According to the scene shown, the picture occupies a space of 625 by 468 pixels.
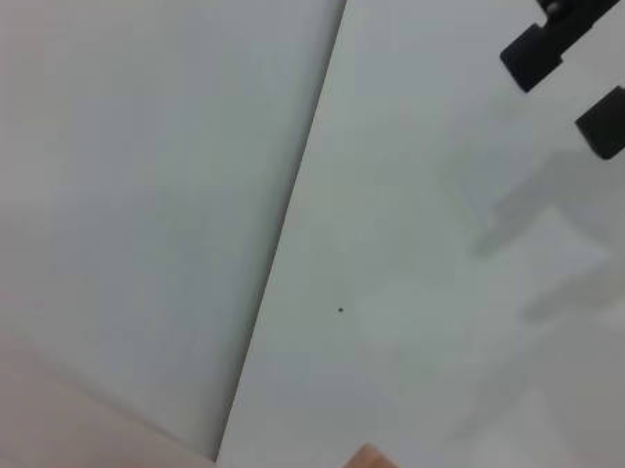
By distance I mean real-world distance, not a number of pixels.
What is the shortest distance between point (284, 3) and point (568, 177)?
235mm

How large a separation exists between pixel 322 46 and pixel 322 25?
1.6 cm

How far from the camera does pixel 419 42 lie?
535 mm

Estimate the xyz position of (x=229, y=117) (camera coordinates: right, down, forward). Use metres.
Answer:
(-0.049, -0.069, 0.495)

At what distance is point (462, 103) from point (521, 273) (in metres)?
0.126

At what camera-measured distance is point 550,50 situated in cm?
23.3

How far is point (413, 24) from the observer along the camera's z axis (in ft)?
1.797

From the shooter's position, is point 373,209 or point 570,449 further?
point 373,209

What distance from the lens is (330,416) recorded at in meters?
0.404

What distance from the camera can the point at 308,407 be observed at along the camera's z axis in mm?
413

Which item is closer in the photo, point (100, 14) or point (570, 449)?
point (570, 449)

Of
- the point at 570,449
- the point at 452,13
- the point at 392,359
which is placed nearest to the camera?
the point at 570,449

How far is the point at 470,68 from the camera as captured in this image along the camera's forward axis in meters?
0.499

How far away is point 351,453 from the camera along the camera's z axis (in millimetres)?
388

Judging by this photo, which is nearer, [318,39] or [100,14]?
[100,14]

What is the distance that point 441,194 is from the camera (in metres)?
0.453

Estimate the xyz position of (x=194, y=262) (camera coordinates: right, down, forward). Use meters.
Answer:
(-0.064, 0.015, 0.454)

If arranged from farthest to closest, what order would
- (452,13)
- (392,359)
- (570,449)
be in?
(452,13), (392,359), (570,449)

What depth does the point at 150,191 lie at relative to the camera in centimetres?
43.1

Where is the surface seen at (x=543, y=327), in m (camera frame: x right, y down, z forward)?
(0.104, 0.042, 0.380)

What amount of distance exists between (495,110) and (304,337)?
0.164 metres

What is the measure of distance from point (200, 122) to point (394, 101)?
0.396ft

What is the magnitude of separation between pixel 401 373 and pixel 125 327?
0.440 ft
